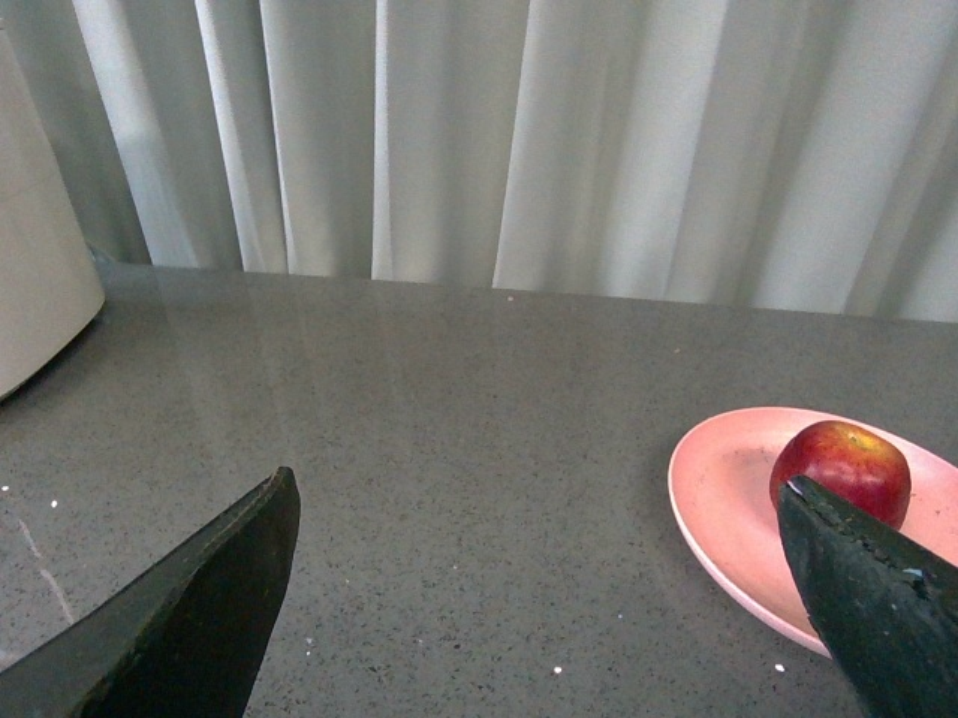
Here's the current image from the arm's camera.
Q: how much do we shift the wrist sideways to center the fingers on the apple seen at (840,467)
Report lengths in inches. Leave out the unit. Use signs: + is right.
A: +8.5
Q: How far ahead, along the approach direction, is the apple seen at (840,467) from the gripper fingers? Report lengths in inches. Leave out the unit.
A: 8.2
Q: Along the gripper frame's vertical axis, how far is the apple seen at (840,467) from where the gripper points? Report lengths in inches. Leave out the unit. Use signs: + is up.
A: -6.6
